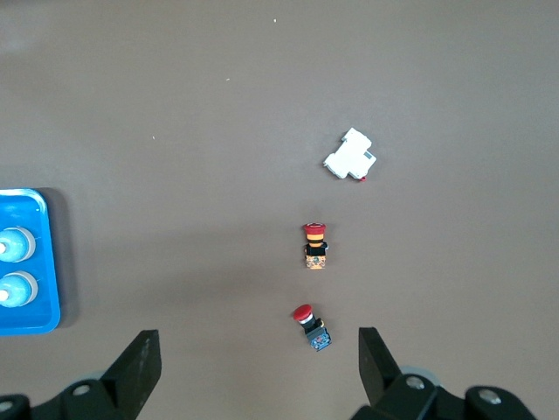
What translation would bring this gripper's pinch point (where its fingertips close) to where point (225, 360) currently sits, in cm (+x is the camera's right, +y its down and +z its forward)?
(-9.5, 22.4, 47.6)

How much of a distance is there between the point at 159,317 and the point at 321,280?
313 mm

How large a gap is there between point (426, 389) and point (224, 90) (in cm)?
57.6

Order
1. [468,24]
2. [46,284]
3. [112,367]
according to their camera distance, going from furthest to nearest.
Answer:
[46,284] → [468,24] → [112,367]

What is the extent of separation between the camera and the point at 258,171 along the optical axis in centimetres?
60.4

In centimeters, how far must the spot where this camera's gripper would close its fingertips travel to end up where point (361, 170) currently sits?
44.7

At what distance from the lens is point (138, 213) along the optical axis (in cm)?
61.4

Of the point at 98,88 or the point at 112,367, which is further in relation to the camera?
the point at 98,88

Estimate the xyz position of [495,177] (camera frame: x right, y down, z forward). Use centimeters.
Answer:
(38.2, -6.1, 59.8)

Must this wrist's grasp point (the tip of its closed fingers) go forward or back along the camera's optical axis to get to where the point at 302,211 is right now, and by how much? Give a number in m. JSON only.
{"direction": "forward", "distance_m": 0.446}

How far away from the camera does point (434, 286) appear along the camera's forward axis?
62.0cm

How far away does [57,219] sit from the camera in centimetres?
61.7

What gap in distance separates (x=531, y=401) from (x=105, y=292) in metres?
0.833

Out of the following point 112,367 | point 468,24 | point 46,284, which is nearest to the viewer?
point 112,367

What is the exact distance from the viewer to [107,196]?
0.612 meters

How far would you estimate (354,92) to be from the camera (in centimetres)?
58.8

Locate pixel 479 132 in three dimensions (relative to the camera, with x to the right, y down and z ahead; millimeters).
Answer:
(348, -139, 591)

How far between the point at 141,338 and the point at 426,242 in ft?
1.876

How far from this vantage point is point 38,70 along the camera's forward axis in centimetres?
59.2

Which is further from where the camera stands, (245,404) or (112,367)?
(245,404)

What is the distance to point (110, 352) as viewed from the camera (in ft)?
2.106

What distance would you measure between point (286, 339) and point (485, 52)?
622 millimetres

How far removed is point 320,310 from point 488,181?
1.249 feet

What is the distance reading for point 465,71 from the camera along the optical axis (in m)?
0.581

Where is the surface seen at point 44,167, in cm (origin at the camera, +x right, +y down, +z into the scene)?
(-43.0, -8.0, 60.8)

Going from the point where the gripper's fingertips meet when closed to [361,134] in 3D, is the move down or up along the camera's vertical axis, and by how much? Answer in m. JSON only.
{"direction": "up", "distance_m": 0.188}
